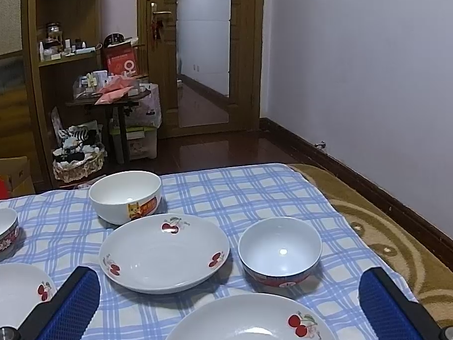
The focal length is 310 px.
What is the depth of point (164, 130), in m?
2.21
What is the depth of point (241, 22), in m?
2.06
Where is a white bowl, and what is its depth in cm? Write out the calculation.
Location: (279, 249)
Endpoints: (238, 252), (320, 252)
Span in the image = 320 - 238 = 82 px
Actual span ≈ 11.1 cm
Depth = focal length · actual span / span in the image = 310 · 11.1 / 82 = 42.0 cm
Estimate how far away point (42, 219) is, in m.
0.52
